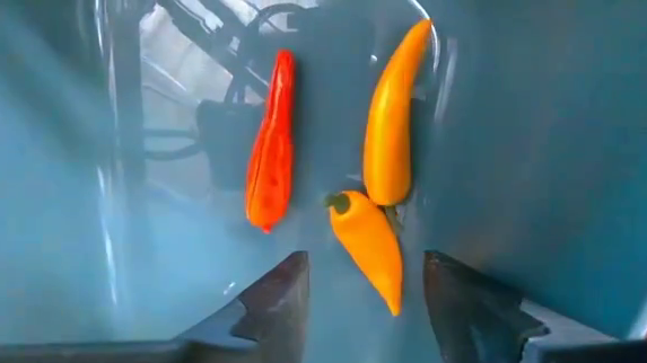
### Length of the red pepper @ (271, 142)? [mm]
About 59 mm.

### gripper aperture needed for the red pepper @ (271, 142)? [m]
About 0.012 m.

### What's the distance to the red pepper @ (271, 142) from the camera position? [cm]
About 11.3 cm.

